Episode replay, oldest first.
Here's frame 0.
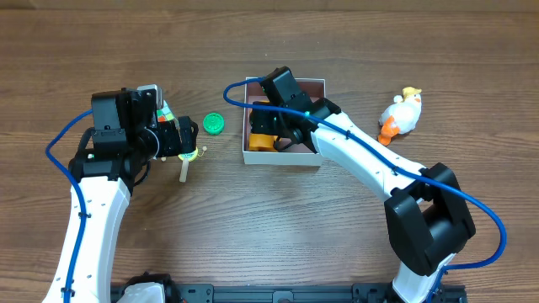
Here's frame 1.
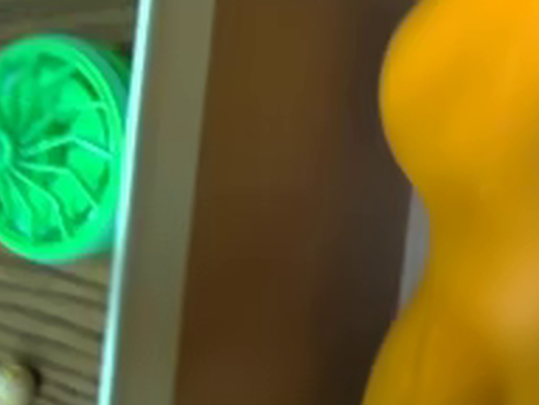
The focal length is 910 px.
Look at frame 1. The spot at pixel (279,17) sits 135 mm from the camera.
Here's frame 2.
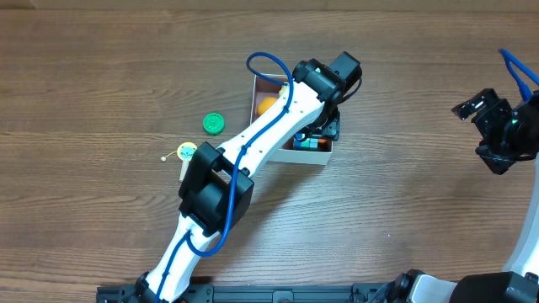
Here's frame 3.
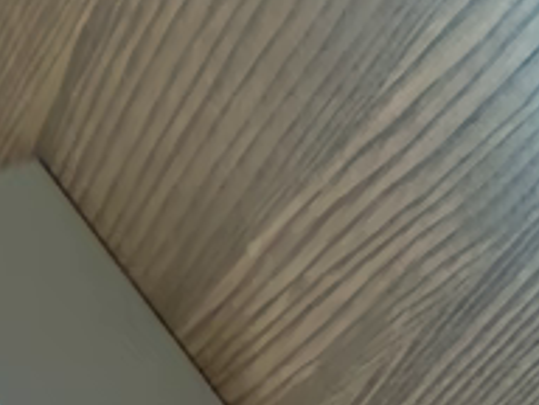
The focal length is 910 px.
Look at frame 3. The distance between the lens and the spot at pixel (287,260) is 374 mm.
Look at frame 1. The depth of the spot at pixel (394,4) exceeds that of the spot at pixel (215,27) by 46 mm.
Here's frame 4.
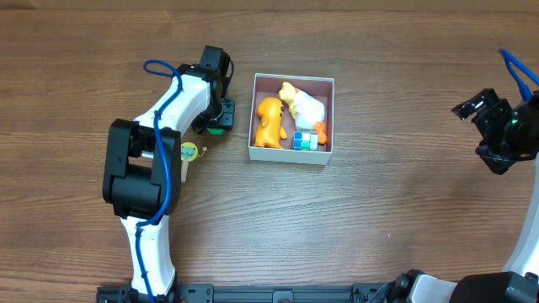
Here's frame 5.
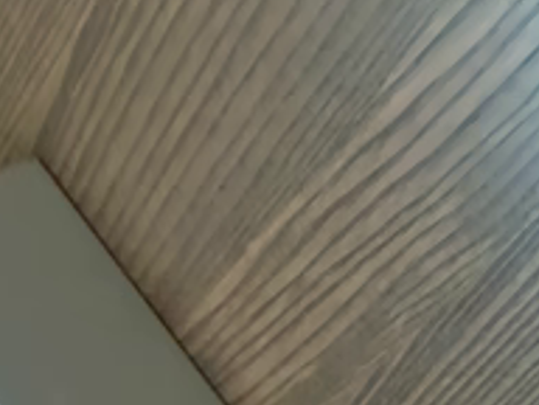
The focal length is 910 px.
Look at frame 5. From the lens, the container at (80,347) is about 384 mm away.
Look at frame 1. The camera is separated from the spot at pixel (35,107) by 217 mm.
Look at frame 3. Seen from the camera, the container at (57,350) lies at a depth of 377 mm.
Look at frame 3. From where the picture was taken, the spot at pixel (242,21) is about 355 mm away.
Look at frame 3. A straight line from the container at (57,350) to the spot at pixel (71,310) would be 22 mm long.
